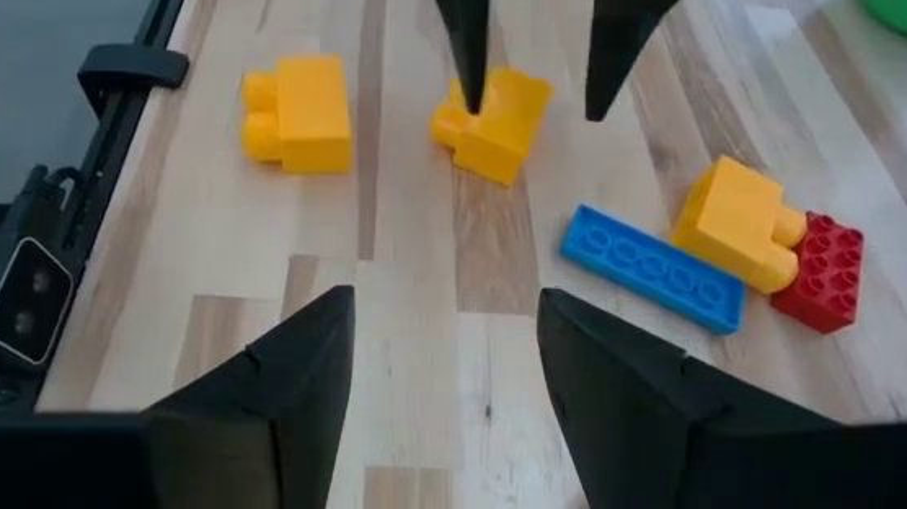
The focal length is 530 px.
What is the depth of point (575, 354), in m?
0.087
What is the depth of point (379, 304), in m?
0.269
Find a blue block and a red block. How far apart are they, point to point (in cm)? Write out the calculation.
Blue block: at (614, 248), depth ~ 28.8 cm
Red block: at (816, 299), depth ~ 27.9 cm
Offset in the image plane ~ 10.8 cm
Depth offset = 28.8 - 27.9 = 0.9 cm
Distance = sqrt(offset in the image plane**2 + depth offset**2) = sqrt(10.8**2 + 0.9**2) = 10.8 cm
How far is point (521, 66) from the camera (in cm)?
38.0
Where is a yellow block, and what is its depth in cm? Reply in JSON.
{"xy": [736, 229], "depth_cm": 28.2}
